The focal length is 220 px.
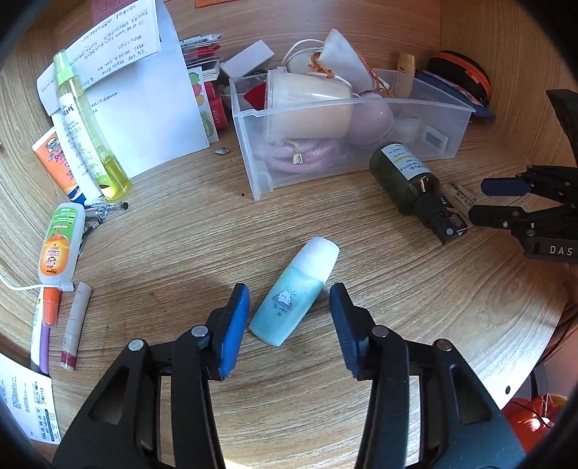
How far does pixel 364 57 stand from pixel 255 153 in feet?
1.234

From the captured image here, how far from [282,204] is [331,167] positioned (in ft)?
0.181

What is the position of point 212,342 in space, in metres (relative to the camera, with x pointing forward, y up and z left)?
(0.070, -0.039, 0.028)

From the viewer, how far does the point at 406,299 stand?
11.9 centimetres

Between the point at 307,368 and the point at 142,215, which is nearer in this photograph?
the point at 307,368

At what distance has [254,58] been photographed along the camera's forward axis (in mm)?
232

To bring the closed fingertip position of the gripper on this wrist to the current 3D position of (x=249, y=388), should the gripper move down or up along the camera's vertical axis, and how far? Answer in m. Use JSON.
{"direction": "down", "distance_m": 0.048}

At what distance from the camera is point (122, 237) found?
176 millimetres

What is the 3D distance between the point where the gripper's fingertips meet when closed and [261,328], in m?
0.031

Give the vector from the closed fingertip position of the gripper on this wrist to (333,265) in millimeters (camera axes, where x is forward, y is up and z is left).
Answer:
(1, 15, -27)

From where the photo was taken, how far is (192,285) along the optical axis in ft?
0.458

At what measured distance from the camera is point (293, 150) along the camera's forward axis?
0.164 metres

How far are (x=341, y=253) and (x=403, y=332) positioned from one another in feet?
0.215

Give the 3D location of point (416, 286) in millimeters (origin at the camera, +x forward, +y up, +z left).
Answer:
(123, -35, -82)

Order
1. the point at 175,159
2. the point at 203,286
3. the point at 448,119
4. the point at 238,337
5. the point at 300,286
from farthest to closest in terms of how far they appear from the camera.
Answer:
the point at 175,159 > the point at 448,119 > the point at 203,286 > the point at 300,286 > the point at 238,337

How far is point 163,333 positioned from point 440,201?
0.212 metres

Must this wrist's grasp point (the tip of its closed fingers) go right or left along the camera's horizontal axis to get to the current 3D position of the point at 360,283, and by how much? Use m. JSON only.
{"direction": "right", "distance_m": 0.044}

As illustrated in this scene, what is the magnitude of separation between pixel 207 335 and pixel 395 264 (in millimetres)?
121

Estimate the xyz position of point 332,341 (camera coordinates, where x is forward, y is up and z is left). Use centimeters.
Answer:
(11.0, -5.9, -2.3)

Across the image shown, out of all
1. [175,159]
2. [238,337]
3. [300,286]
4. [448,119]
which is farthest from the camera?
[175,159]

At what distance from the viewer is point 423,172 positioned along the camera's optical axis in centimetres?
13.2

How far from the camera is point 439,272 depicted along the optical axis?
12.7 cm

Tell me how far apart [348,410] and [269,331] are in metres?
0.061

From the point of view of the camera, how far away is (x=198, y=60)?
0.617 ft

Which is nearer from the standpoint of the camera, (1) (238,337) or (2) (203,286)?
(1) (238,337)

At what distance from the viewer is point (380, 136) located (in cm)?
17.0
